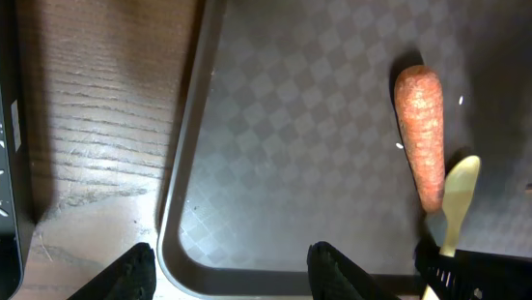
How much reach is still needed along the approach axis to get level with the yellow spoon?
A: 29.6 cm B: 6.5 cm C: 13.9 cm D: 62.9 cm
C: 13.9 cm

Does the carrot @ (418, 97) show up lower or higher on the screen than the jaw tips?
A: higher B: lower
A: higher

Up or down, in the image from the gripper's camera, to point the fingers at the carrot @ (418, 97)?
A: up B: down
A: up

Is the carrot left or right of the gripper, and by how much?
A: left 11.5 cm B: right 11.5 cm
B: right 11.5 cm

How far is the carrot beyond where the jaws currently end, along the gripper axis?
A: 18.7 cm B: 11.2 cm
B: 11.2 cm

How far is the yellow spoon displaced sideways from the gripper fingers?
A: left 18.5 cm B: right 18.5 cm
B: right 18.5 cm

